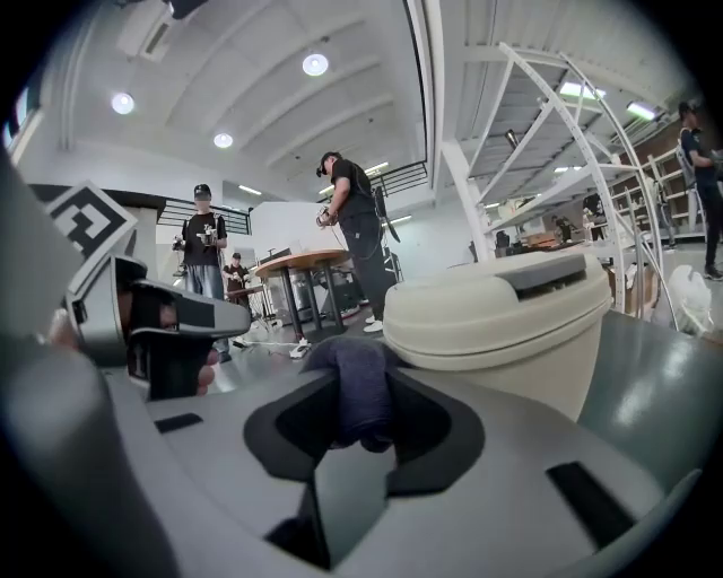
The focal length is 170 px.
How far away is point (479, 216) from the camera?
2.071 metres

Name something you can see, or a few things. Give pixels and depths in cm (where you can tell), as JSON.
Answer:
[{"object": "bin", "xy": [503, 317]}, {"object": "cloth", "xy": [360, 390], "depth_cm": 8.8}]

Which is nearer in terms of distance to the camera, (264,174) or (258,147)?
(258,147)

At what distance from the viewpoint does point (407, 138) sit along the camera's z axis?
5.326 meters

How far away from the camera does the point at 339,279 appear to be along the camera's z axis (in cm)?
231.2

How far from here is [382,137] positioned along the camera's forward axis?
17.574 ft

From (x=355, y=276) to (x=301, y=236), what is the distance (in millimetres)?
2331

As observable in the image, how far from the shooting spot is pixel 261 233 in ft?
15.724

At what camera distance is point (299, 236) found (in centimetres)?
427.8

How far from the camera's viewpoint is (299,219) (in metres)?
4.284

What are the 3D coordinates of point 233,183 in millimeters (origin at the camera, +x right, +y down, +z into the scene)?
(-4667, -3613, 4771)

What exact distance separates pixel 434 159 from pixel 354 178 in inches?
118.23

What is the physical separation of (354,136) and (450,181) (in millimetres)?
4152

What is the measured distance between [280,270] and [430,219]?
5433 millimetres

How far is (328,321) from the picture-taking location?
230.5cm

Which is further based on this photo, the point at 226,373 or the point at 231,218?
the point at 231,218

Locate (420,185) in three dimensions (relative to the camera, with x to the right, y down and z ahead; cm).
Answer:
(171.7, -284.8, 444.2)
